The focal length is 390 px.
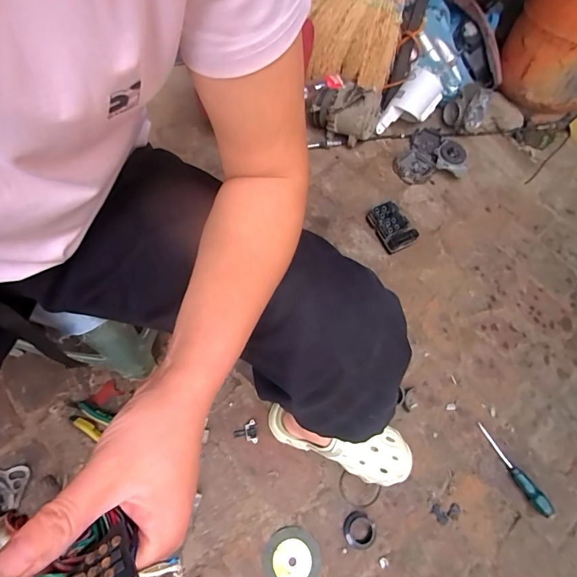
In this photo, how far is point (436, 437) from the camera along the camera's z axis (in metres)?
0.798

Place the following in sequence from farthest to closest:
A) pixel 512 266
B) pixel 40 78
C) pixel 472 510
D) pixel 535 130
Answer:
pixel 535 130, pixel 512 266, pixel 472 510, pixel 40 78

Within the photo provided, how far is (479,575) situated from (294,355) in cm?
66.6

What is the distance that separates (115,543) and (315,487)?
24.80 inches

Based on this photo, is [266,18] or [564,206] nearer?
[266,18]

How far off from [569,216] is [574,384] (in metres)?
0.494

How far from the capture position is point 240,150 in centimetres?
31.8

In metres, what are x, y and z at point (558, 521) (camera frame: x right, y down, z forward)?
(0.510, 0.441, 0.737)

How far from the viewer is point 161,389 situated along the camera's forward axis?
23.0 cm

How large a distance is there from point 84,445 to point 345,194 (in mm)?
821

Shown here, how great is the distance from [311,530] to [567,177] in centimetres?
116.9

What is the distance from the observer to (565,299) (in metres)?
0.969

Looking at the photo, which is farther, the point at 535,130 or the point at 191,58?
the point at 535,130

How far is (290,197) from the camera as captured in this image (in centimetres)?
34.0

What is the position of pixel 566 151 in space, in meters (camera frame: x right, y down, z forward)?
(0.855, -0.421, 1.209)

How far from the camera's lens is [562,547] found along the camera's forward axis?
718mm

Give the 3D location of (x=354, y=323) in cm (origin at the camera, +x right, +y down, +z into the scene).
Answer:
(5.5, 3.0, 32.9)

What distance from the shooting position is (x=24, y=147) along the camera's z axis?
23.3 cm

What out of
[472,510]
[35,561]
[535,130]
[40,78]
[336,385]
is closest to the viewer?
[35,561]

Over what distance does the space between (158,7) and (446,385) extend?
84.6cm

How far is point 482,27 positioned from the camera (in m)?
1.138

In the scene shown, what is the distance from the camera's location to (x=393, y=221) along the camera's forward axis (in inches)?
37.74

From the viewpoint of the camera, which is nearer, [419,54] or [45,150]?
[45,150]
